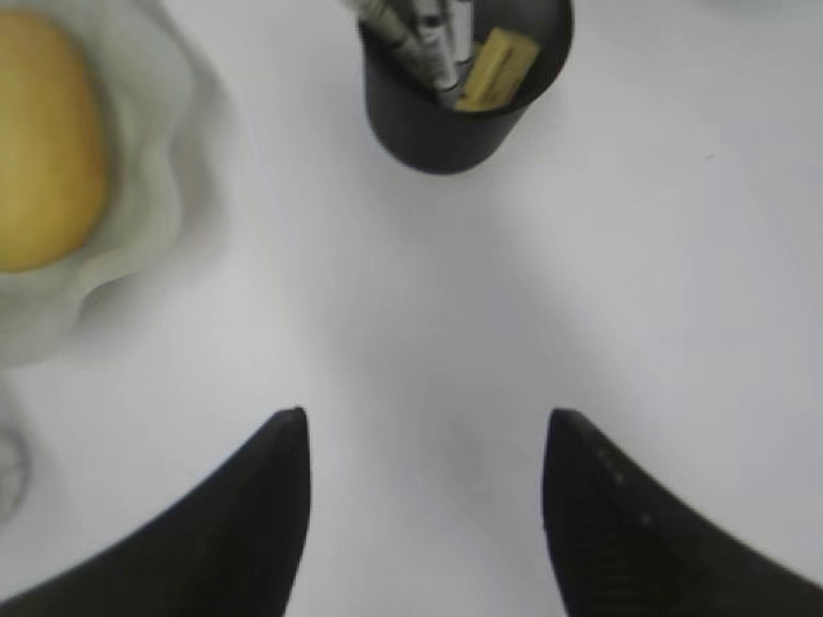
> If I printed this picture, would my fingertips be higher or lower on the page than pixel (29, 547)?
Higher
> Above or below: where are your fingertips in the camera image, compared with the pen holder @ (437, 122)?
Below
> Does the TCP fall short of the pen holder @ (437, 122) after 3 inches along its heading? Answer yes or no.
Yes
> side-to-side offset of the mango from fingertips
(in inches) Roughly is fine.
6 left
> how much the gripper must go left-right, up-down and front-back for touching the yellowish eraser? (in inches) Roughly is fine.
1 right; 2 up; 7 forward
